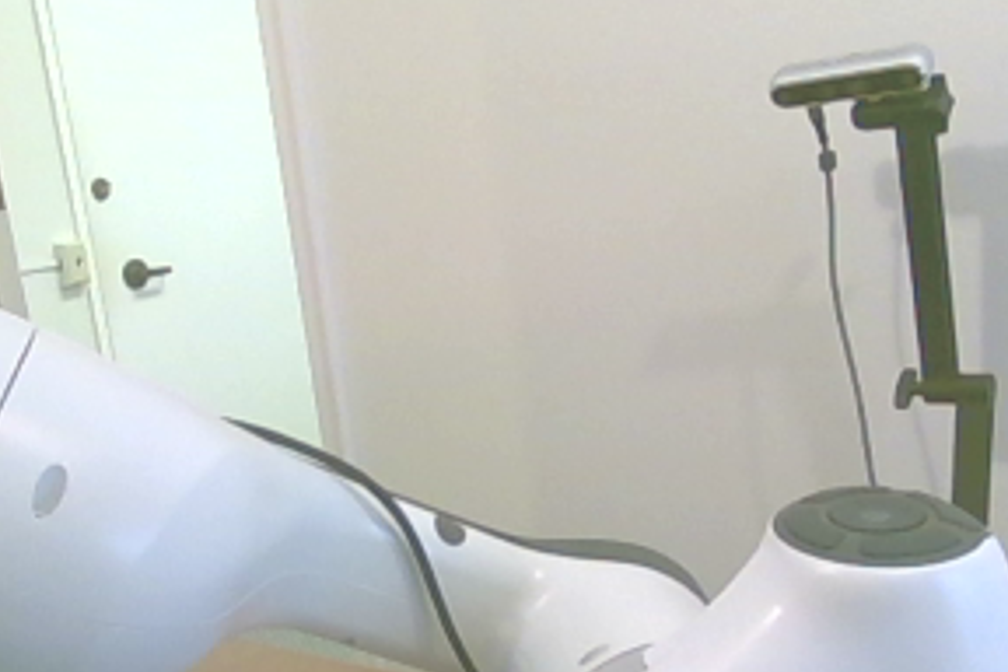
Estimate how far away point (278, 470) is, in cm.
45.2
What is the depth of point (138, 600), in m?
0.379
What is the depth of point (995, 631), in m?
0.444
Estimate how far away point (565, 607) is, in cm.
52.5
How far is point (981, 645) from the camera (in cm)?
44.2
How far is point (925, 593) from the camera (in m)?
0.437
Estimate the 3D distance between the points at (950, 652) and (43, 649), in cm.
27.8
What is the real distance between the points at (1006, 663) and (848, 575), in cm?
6.2
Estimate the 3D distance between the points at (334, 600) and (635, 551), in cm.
13.1
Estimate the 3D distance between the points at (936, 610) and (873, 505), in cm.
4.4
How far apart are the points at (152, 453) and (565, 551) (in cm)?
22.3
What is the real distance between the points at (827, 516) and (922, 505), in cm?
3.2
